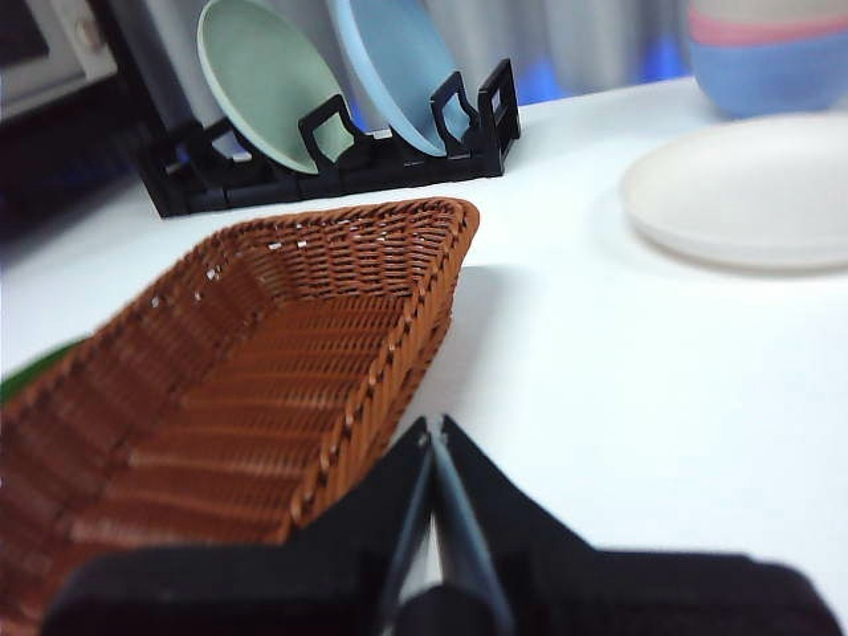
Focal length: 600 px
fingertip approach offset of the basket at x=266, y=359 = 24.7 cm
the basket at x=266, y=359 left/right from fingers = 10.9 cm to the left
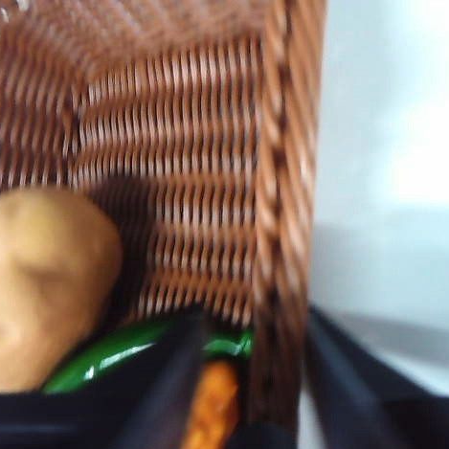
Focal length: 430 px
fingertip approach offset of the orange corn at x=213, y=413 = 1.0 cm
the orange corn at x=213, y=413 left/right from fingers = 1.5 cm to the left
